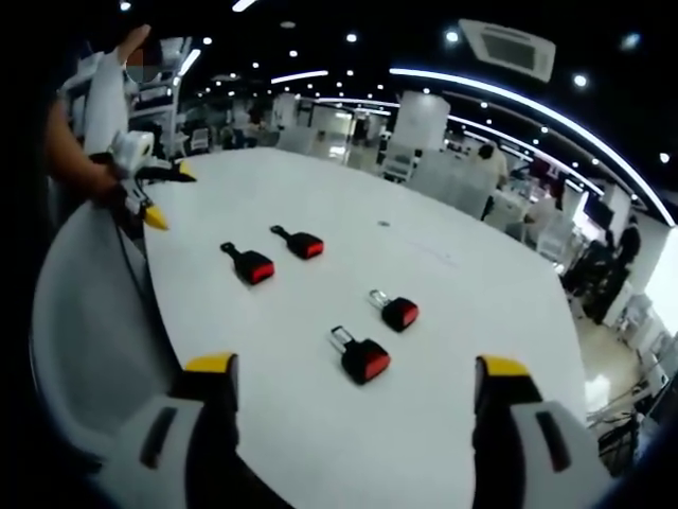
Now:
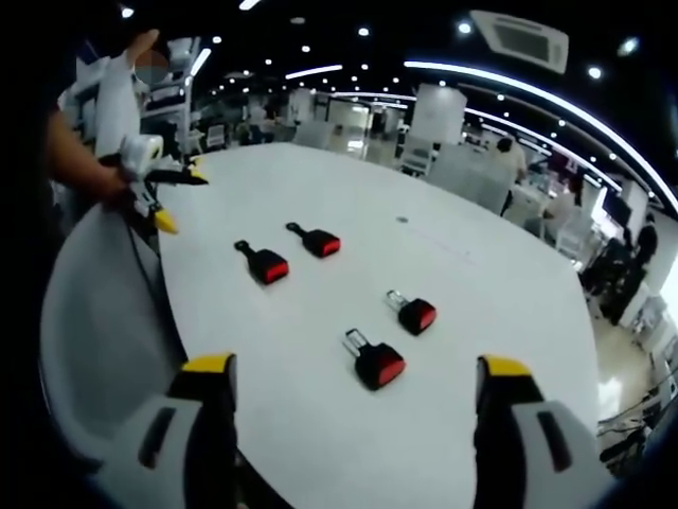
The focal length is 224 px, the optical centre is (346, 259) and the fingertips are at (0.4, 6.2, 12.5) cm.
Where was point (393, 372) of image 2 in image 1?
[379, 367]
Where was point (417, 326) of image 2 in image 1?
[400, 323]
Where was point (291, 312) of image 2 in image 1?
[277, 311]
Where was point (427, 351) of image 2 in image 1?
[411, 347]
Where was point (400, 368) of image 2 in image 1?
[386, 363]
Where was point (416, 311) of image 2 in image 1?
[399, 309]
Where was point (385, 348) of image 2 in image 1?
[370, 344]
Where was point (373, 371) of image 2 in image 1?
[359, 366]
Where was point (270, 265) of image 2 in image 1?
[256, 266]
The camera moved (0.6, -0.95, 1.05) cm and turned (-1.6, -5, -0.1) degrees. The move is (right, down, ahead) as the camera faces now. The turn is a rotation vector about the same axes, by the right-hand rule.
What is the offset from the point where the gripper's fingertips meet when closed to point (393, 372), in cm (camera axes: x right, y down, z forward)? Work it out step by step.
Same point in image 1: (379, 367)
Lens distortion: too large to triangulate
Estimated depth ≈ 23.4 cm
Right of the camera ≈ 5.5 cm
Down from the camera ≈ 13.2 cm
From the fingertips = (right, down, depth) − fingertips = (5.5, 13.2, 23.4) − (0.4, 6.2, 12.5) = (5.1, 7.0, 10.9) cm
Between the fingers? no
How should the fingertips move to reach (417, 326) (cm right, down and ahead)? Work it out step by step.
Same point in image 1: (400, 323)
Lens distortion: small
Without the rotation = (400, 323) rotated by (1.6, 5, 0.1) degrees = (421, 318)
Parallax in y = 318 − 326 = -8 px, too small to triangulate
Estimated depth ≈ 29.6 cm
Right of the camera ≈ 10.1 cm
Down from the camera ≈ 9.4 cm
From the fingertips = (right, down, depth) − fingertips = (10.1, 9.4, 29.6) − (0.4, 6.2, 12.5) = (9.7, 3.2, 17.1) cm
Between the fingers? no
